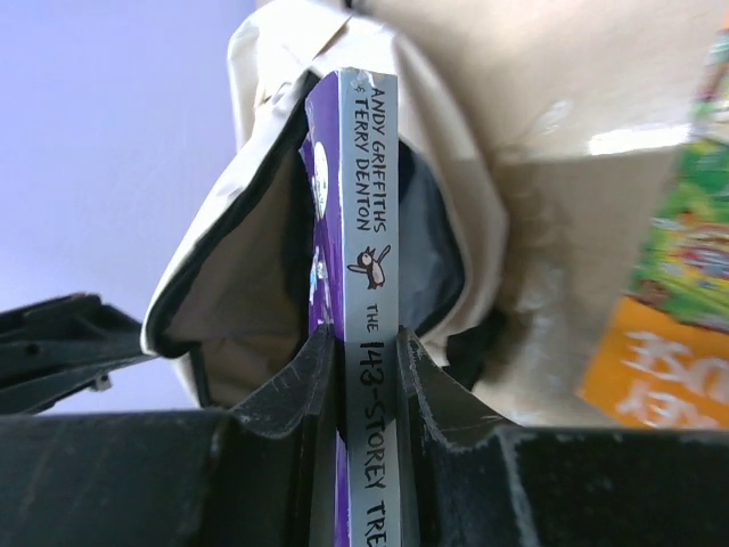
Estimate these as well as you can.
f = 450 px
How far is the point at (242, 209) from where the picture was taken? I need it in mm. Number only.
260
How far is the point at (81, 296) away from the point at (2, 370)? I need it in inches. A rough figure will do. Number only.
3
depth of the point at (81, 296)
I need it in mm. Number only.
330
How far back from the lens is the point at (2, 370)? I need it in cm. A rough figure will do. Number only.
28
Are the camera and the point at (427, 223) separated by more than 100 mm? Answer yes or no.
Yes.
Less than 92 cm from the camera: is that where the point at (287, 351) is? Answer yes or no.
Yes.
